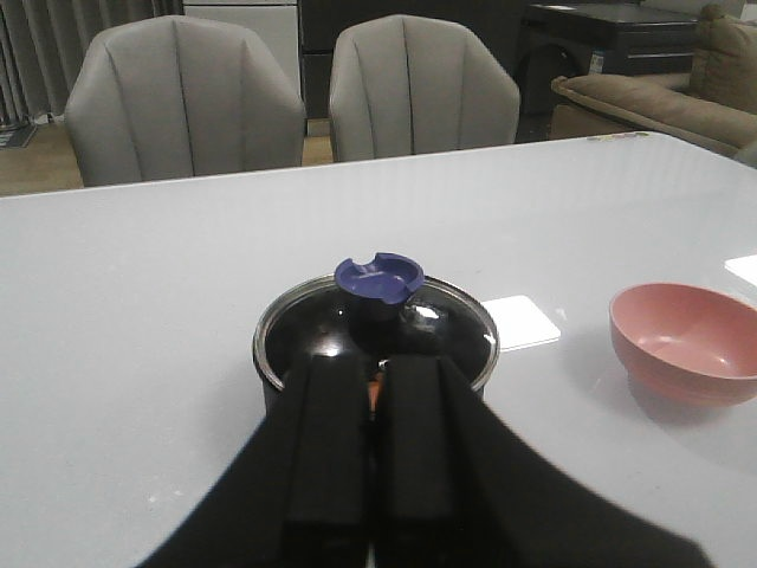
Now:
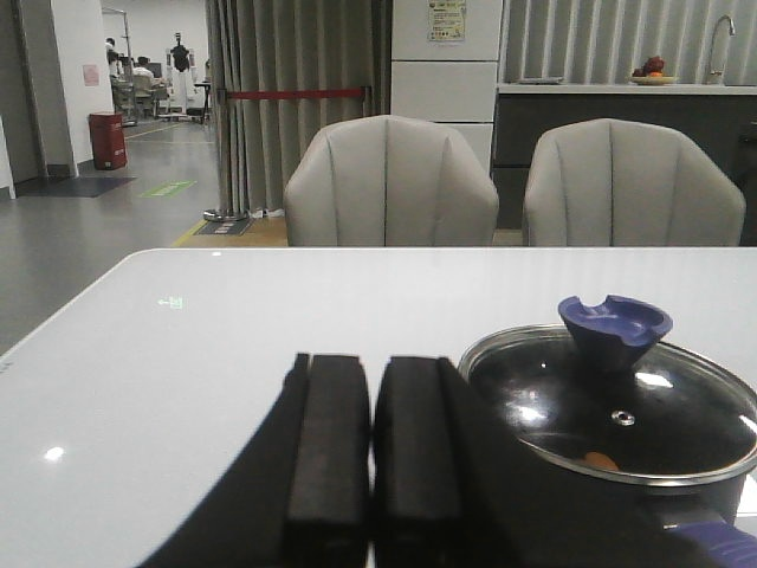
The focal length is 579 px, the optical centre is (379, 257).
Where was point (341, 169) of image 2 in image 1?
[128, 82]
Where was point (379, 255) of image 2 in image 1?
[179, 188]
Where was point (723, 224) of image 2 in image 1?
[503, 115]
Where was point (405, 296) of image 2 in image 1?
[212, 234]
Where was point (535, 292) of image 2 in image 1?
[337, 214]
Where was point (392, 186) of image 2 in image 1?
[190, 96]
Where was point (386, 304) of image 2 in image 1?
[192, 247]
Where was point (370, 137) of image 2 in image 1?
[157, 43]
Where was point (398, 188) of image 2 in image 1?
[197, 99]
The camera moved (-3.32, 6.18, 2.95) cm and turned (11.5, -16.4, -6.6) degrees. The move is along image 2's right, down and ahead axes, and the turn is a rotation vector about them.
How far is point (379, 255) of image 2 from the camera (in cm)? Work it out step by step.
Same point in image 1: (179, 188)
Lens distortion: small
Corrected for the turn = (179, 188) rotated by (-11.5, 16.4, 6.6) degrees = (355, 294)
Disparity in y = 294 - 255 = 39 px
Pixels from centre = 294 - 257 = 37 px
Depth = (focal length * move down - pixels from centre * move ahead) / disparity = (579 * 6.18 - 37 * 2.95) / 39 = (3578.22 - 109.15) / 39 = 3469.07 / 39 = 89.0 cm
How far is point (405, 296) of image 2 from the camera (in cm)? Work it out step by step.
Same point in image 1: (212, 234)
Lens distortion: small
Corrected for the turn = (212, 234) rotated by (-11.5, 16.4, 6.6) degrees = (379, 341)
Disparity in y = 341 - 296 = 45 px
Pixels from centre = 341 - 257 = 84 px
Depth = (focal length * move down - pixels from centre * move ahead) / disparity = (579 * 6.18 - 84 * 2.95) / 45 = (3578.22 - 247.8) / 45 = 3330.42 / 45 = 74.0 cm
